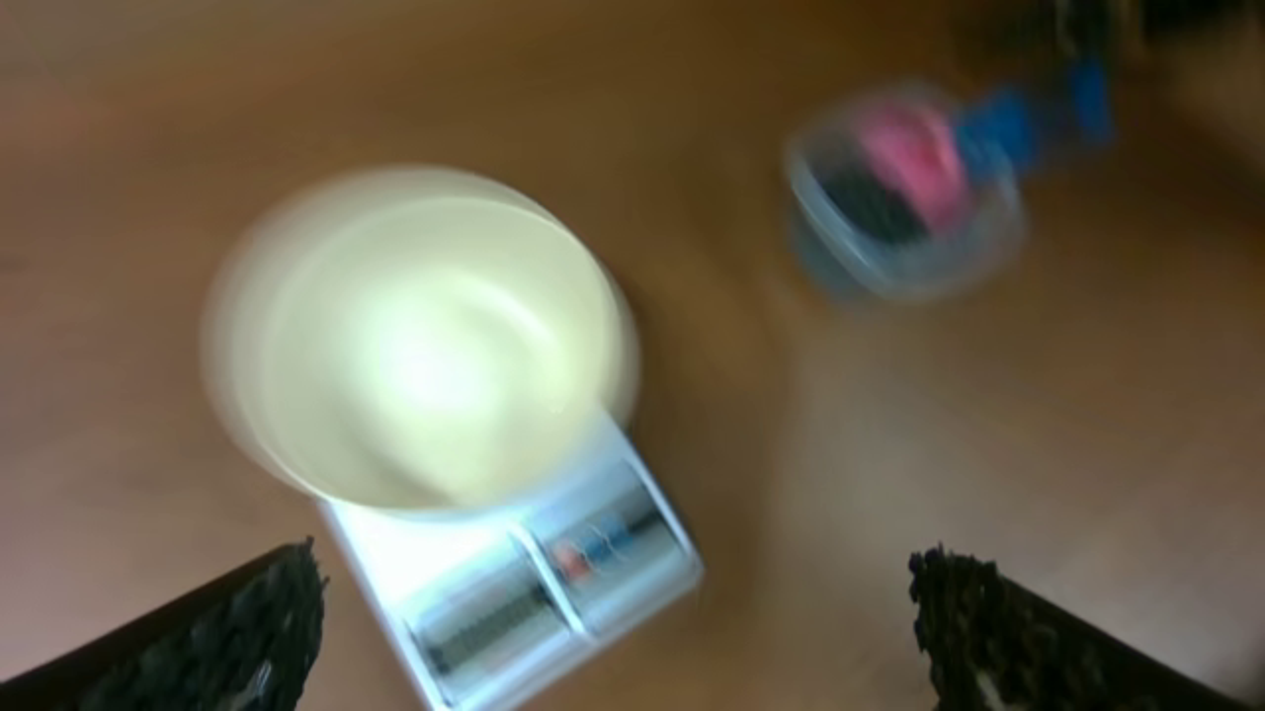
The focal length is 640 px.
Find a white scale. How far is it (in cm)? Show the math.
Pixel: (503, 593)
Endpoints: (383, 623), (653, 484)
Span in pixels = sqrt((653 - 383)^2 + (623 - 484)^2) = 304 px
Real span ≈ 15.1 cm
Distance from the camera = focal length * real span / span in pixels = 640 * 15.1 / 304 = 31.8 cm
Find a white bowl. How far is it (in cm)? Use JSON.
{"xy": [423, 342], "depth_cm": 34.3}
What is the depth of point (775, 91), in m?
0.534
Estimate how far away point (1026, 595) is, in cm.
7.8
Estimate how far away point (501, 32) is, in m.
0.502
